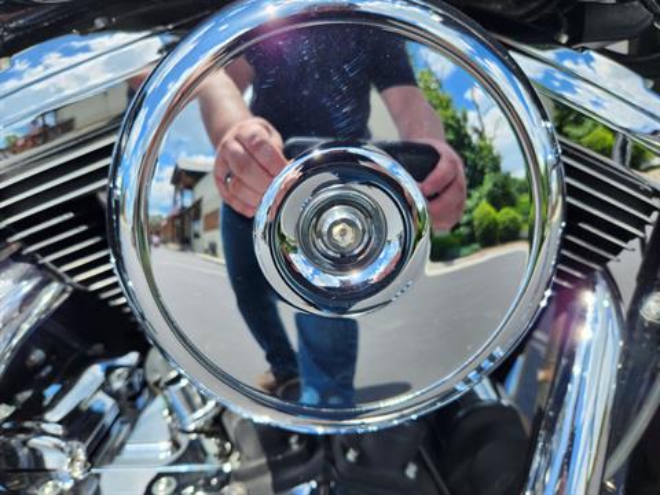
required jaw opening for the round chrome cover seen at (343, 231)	0.08 meters
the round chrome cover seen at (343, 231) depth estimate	0.51 meters
